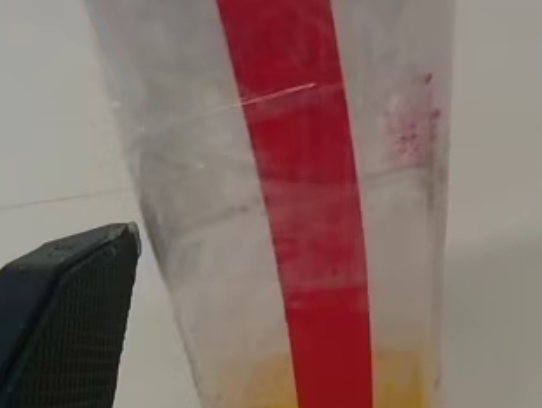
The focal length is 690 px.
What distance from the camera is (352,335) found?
10.8cm

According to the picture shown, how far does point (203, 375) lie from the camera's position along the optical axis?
11.6cm

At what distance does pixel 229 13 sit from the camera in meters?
0.08

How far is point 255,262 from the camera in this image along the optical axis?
10.0 cm

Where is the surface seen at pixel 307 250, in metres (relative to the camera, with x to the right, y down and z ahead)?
(0.005, 0.007, 0.099)

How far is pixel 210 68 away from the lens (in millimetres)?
87

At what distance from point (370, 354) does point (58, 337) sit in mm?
54

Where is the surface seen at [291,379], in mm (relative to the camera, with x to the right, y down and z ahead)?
(4, 28, 112)

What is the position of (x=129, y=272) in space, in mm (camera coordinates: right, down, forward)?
(-21, 10, 106)

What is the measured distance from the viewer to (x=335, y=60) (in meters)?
0.09

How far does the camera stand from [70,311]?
77 millimetres

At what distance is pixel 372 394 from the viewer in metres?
0.12

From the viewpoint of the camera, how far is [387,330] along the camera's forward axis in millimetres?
108
